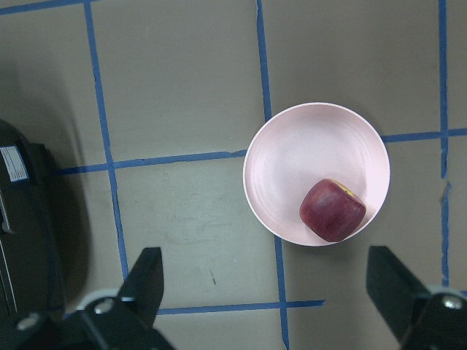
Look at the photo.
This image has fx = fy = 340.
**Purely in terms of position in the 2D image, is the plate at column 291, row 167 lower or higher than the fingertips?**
Higher

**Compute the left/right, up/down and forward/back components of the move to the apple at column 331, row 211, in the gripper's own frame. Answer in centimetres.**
Right by 9.4 cm, down by 5.8 cm, forward by 24.9 cm

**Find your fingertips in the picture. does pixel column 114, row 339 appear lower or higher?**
Lower

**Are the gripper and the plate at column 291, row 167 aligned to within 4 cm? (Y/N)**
N

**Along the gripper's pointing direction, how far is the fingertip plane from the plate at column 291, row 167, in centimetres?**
Roughly 32.5 cm

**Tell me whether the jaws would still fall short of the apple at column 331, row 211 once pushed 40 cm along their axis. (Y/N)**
N

